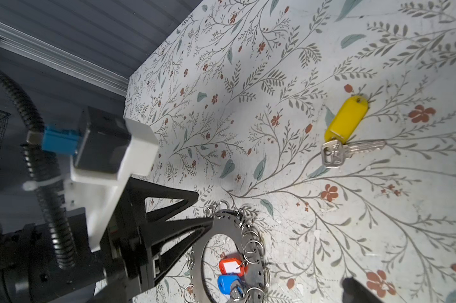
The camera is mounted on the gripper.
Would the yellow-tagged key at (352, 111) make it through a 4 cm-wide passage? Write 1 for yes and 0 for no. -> 1
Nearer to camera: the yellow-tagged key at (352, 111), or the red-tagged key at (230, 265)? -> Closer: the yellow-tagged key
